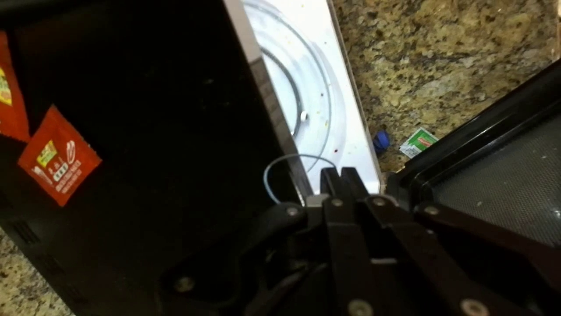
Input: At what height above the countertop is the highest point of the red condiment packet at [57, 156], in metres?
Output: Roughly 0.294 metres.
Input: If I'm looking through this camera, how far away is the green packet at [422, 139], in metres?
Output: Roughly 0.434 metres.
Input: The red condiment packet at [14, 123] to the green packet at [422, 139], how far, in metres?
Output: Roughly 0.430 metres.
